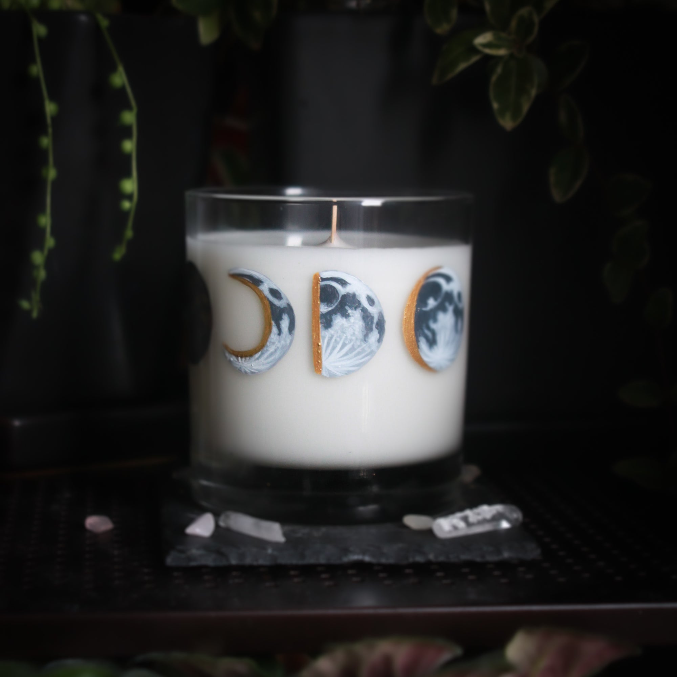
width of the small white crystal shard at pixel (477, 520)? Answer: 0.3 inches
How wide must the gripper open to fit around the clear glass jar? Answer: 3.1 inches
How far away from the viewer does the glass rim sit? Answer: 15.8 inches
Need the small white crystal shard at pixel (477, 520)'s length. Answer: 1.0 inches
Can u tell how long the glass rim is Answer: 3.4 inches
From the camera, how far is the string of pearls plant at pixel (45, 172)? Answer: 15.3 inches
